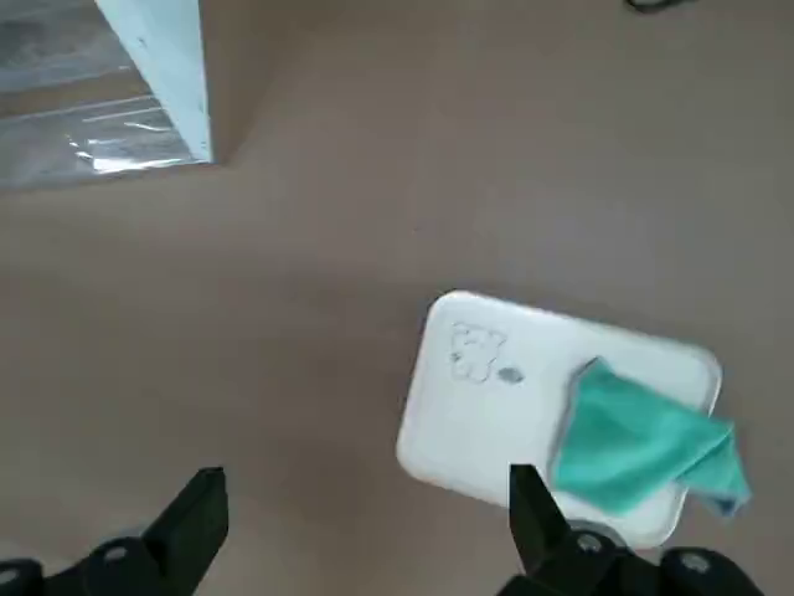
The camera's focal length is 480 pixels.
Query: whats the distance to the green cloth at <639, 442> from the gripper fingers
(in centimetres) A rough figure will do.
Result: 41 cm
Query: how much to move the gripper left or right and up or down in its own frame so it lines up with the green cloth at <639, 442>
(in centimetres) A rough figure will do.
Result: right: 25 cm / down: 12 cm
